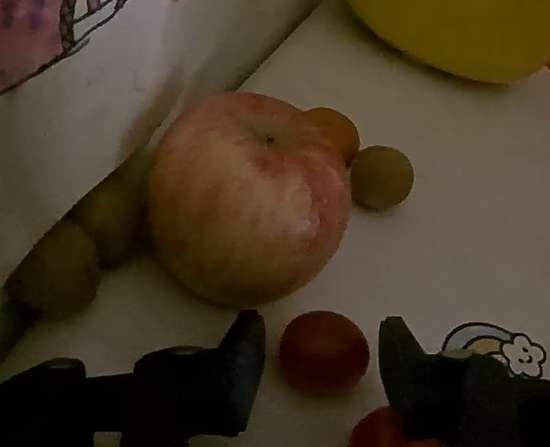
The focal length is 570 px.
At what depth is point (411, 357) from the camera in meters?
0.115

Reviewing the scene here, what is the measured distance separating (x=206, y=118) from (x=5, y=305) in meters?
0.079

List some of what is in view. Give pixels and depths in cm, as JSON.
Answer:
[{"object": "small red tomato", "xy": [323, 349], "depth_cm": 16.0}, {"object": "yellow bowl", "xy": [438, 11], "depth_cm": 34.0}, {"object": "large apple", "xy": [248, 196], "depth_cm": 15.2}]

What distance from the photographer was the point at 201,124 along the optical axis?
162mm

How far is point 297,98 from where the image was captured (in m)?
0.307

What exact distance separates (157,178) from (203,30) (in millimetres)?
69

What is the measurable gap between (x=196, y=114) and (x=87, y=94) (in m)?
0.040

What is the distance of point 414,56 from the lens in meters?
0.379

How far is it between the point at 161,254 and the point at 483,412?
0.378 ft

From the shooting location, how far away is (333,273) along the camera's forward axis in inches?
8.35

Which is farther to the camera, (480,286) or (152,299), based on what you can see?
(480,286)

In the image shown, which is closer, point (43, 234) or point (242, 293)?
point (43, 234)

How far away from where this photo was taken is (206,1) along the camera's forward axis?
0.611ft

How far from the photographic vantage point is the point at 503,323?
8.43 inches

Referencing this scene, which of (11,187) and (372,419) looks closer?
(11,187)

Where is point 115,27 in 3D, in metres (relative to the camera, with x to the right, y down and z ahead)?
(-0.041, -0.049, 0.135)

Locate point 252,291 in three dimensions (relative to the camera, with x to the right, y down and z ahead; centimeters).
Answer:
(-0.6, 2.0, 16.4)

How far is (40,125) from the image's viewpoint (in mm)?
122
